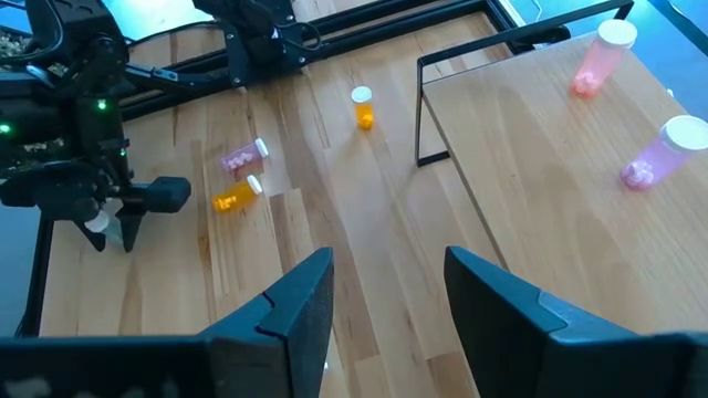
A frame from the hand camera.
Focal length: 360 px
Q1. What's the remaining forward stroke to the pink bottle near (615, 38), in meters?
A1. 0.199 m.

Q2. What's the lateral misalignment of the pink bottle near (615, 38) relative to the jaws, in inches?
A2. 7.1 in right, more or less.

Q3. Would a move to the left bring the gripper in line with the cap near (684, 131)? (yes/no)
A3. no

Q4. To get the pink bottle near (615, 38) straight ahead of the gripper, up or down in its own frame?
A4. It's up.

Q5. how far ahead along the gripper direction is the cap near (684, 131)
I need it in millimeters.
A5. 133 mm forward.

